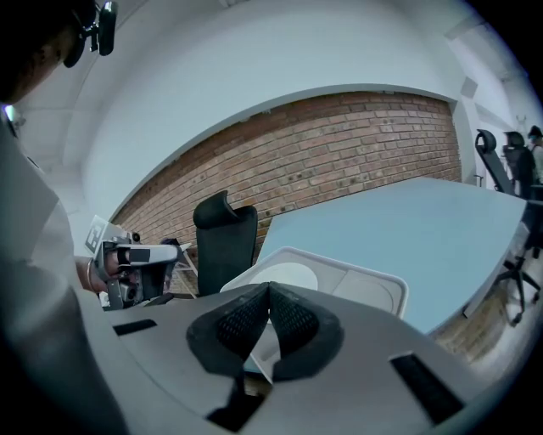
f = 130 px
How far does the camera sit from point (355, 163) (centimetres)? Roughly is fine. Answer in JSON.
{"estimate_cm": 73}
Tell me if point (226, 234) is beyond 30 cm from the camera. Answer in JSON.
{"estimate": true}
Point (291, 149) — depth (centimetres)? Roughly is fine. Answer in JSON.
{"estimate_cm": 76}
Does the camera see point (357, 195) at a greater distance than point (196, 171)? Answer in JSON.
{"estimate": false}
